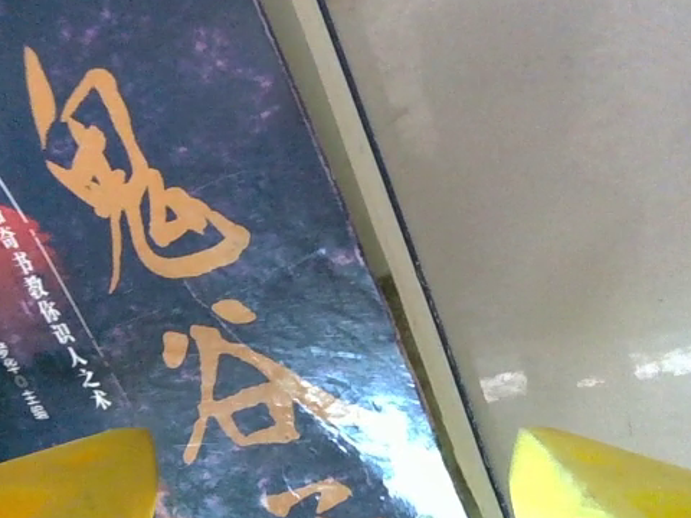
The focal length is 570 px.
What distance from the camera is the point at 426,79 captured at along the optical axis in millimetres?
103

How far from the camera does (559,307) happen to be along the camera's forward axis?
0.365ft

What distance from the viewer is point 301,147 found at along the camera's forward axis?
0.111m

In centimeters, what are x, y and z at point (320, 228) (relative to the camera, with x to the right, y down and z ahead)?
(-0.5, -0.6, 11.6)

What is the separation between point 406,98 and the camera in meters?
0.104

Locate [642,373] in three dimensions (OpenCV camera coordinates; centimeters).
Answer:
(5.8, 2.2, 11.2)

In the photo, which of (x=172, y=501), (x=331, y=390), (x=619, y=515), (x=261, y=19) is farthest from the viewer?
(x=172, y=501)

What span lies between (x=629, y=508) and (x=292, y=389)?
0.252 feet

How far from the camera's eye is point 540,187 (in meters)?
0.104

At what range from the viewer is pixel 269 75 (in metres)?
0.108

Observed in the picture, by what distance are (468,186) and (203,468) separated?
0.097 meters

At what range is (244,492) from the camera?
0.469ft

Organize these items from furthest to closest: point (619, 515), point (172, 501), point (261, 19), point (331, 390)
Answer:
1. point (172, 501)
2. point (331, 390)
3. point (261, 19)
4. point (619, 515)

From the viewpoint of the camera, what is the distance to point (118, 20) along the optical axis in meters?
0.111

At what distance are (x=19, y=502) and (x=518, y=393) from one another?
0.092 meters

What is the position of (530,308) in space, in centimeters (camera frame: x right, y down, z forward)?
(3.6, 1.0, 11.3)

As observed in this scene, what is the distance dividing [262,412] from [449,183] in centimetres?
6.9

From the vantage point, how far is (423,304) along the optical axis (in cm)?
11.7

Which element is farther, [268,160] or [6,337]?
[6,337]

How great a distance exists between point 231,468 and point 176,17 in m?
0.105

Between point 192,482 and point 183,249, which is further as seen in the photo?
point 192,482

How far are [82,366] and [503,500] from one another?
10.7 cm
